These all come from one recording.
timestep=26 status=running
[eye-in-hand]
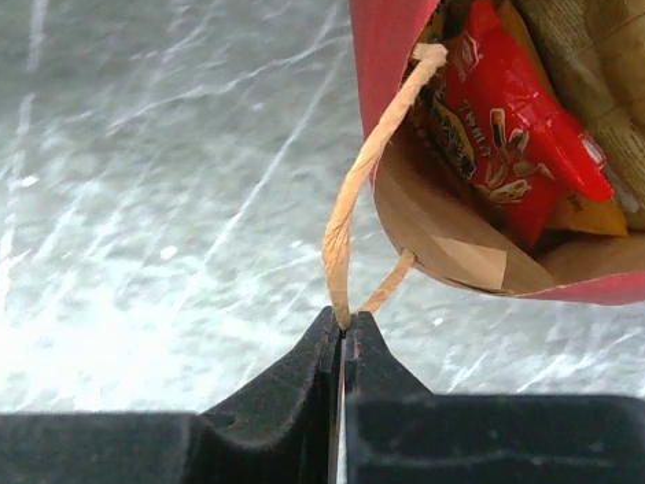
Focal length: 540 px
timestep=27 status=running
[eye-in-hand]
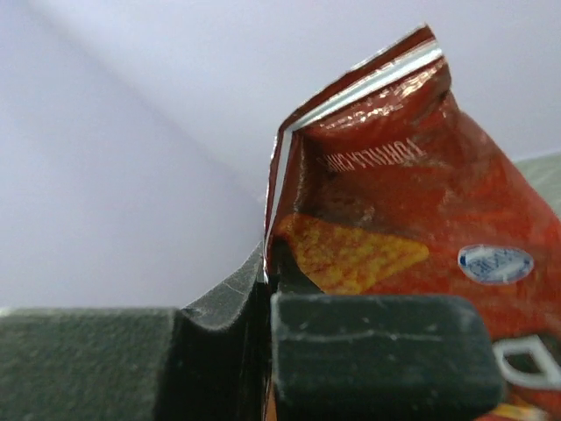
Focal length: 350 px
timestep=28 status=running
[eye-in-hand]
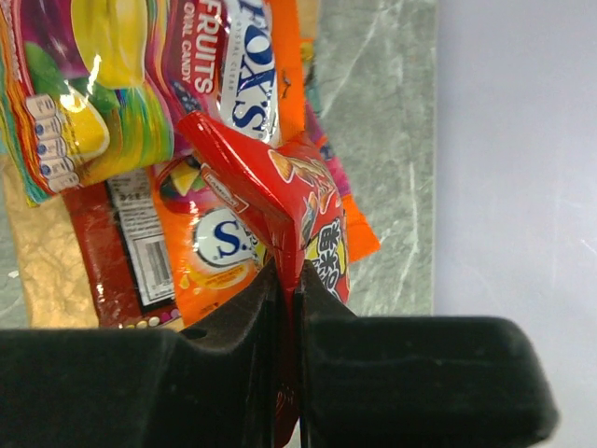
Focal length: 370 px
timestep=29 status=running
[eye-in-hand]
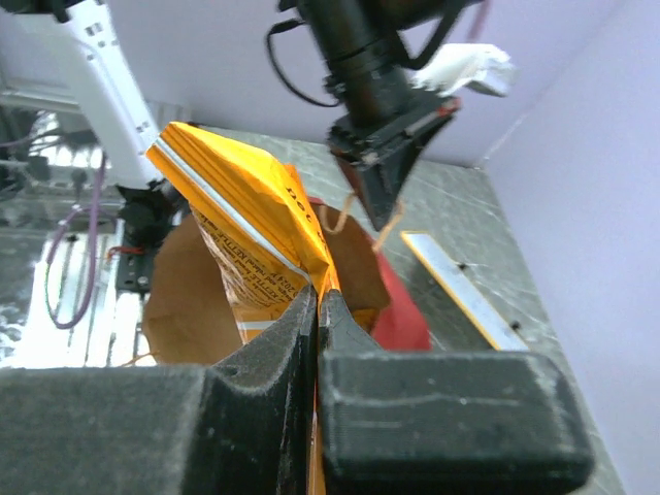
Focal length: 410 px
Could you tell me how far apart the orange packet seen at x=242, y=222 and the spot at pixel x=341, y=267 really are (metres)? 0.228m.
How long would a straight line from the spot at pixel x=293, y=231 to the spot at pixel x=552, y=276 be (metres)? 0.849m.
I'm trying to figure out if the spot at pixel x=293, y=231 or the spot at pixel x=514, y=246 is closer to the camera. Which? The spot at pixel x=293, y=231.
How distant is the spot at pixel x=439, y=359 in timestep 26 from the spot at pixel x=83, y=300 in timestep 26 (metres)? 0.290m.
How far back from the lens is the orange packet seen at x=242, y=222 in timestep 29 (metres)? 0.133m.
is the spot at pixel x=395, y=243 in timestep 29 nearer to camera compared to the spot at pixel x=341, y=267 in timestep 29 No.
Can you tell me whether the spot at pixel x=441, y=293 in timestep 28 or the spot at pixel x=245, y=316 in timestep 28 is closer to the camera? The spot at pixel x=245, y=316 in timestep 28.
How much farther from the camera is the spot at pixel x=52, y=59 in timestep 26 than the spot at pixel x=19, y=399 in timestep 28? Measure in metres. 0.376m.
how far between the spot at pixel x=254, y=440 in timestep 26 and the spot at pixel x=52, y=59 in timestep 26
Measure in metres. 0.436m.
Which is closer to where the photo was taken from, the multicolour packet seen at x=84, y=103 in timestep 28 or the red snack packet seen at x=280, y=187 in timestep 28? The red snack packet.
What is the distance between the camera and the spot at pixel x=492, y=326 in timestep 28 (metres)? 0.035m.
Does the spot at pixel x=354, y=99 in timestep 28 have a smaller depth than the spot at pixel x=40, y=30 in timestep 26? Yes.
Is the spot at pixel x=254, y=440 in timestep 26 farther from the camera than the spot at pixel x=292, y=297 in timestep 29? No.
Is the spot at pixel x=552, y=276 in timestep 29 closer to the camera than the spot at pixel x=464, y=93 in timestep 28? No.
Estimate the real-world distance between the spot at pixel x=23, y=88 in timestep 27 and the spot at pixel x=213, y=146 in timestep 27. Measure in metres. 0.421m.
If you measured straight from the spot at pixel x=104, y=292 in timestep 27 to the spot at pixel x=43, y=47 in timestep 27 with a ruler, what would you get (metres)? 0.508m.
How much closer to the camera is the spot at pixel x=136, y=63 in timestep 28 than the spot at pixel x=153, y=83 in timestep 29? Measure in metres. 0.581m.
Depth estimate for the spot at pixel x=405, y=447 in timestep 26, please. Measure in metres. 0.032m.
